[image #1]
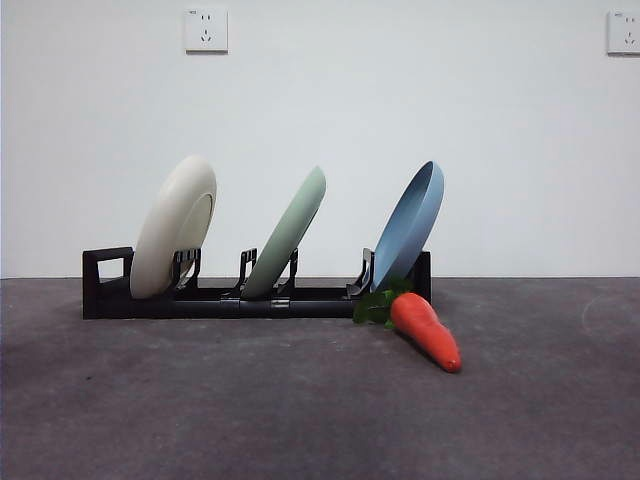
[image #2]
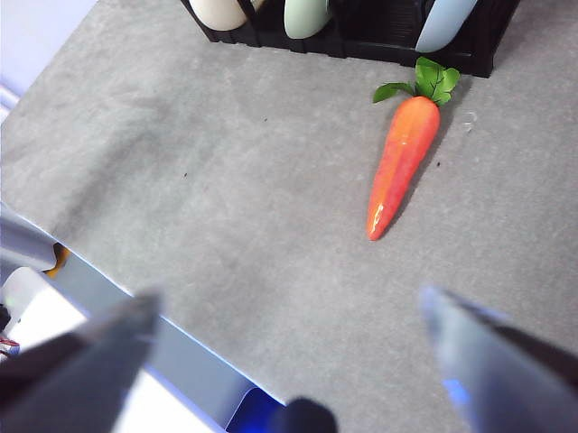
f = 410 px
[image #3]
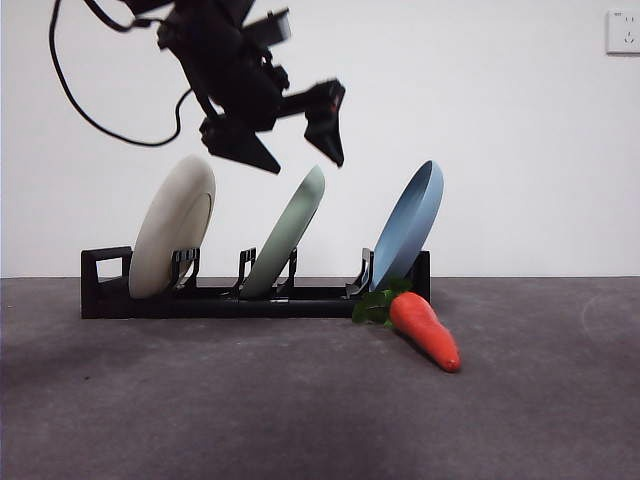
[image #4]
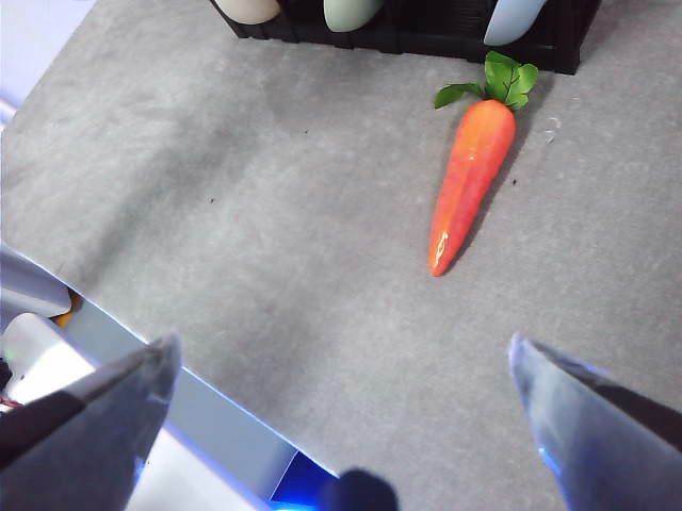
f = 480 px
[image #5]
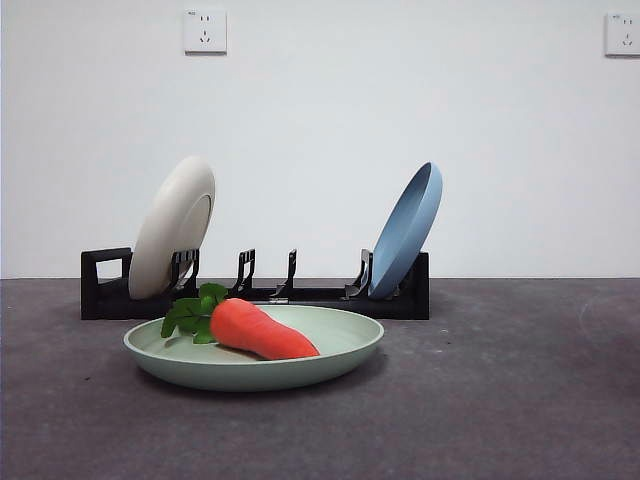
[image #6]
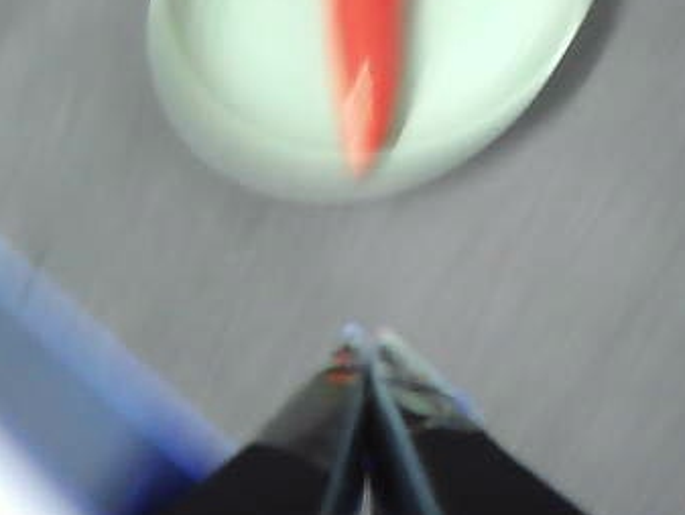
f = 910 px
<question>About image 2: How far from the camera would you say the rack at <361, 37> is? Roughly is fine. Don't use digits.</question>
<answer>forty-seven centimetres</answer>
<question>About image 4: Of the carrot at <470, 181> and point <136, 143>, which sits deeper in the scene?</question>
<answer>point <136, 143></answer>
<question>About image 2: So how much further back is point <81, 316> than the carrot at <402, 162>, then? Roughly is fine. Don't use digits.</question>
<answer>ten centimetres</answer>
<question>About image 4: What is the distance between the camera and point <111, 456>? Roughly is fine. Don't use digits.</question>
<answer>ten centimetres</answer>
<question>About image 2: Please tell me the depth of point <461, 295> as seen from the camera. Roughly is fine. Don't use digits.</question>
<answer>thirty-three centimetres</answer>
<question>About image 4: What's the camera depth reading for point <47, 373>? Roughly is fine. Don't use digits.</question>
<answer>forty-nine centimetres</answer>
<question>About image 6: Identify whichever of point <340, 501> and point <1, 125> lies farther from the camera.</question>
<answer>point <1, 125></answer>
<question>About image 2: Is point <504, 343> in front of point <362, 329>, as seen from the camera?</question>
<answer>yep</answer>
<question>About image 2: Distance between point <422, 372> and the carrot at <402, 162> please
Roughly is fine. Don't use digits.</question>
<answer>eighteen centimetres</answer>
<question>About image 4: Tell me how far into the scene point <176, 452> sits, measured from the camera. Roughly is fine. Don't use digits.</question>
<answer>forty centimetres</answer>
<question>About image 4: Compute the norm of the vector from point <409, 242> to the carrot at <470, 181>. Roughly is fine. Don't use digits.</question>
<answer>seven centimetres</answer>
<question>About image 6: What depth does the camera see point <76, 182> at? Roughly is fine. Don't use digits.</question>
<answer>forty-two centimetres</answer>
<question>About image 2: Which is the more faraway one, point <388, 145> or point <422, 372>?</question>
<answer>point <388, 145></answer>
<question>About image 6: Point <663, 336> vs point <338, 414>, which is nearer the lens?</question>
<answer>point <338, 414></answer>
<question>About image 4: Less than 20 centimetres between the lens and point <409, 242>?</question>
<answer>nope</answer>
